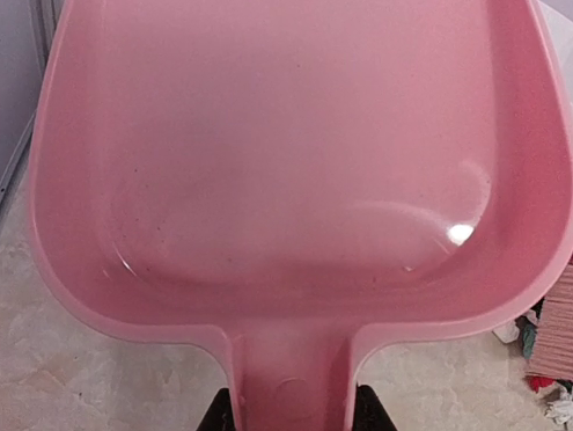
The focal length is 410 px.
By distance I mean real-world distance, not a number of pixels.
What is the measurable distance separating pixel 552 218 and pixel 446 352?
0.362 meters

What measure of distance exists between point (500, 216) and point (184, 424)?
0.304 meters

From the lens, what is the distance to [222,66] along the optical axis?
117 mm

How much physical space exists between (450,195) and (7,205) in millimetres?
462

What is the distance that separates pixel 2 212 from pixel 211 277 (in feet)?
1.331

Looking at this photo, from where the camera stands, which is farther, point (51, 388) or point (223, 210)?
point (51, 388)

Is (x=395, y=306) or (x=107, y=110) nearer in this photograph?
(x=395, y=306)

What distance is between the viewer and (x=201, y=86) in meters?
0.117

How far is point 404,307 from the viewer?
91 millimetres

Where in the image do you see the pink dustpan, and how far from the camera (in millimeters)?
(299, 132), 114 millimeters

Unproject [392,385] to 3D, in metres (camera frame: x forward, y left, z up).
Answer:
(0.366, -0.103, -0.165)

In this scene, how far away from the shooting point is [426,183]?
0.110 m

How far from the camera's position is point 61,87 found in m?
0.107

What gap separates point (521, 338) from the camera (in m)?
0.422

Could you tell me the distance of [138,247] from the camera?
0.116 meters

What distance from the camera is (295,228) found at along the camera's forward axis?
114 millimetres

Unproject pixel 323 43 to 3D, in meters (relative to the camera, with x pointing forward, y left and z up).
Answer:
(0.114, -0.011, 0.051)
